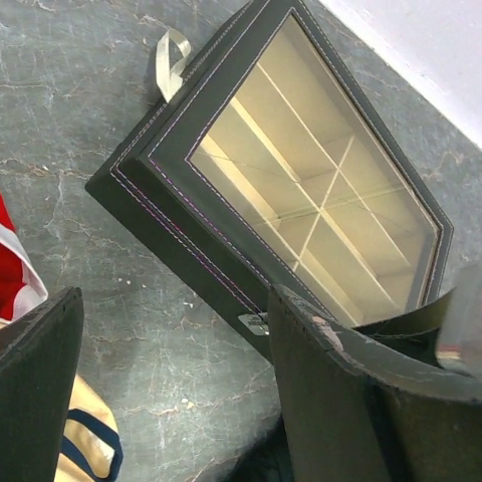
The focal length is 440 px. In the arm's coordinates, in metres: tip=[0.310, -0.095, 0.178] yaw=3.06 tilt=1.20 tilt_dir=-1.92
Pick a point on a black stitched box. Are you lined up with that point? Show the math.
Black stitched box: pixel (259, 181)
Where the gripper would land, going straight down: (30, 319)
Offset right in the image ≈ 0.195 m
Offset up in the image ≈ 0.130 m
Image right, in the arm's axes = (cos(yaw), sin(yaw)) = (cos(3.06), sin(3.06)) = (-0.997, 0.082)
Image up, in the arm's axes = (-sin(yaw), cos(yaw)) = (-0.082, -0.997)
Move = offset right × image right + offset up × image up = 0.195 × (-0.997, 0.082) + 0.130 × (-0.082, -0.997) = (-0.205, -0.114) m
New position = tip + move = (0.310, -0.095) + (-0.205, -0.114) = (0.105, -0.209) m
Length of the move = √((-0.205)² + (-0.114)²) = 0.235 m
Lined up (within 0.02 m)? 0.235 ≥ 0.02, so no
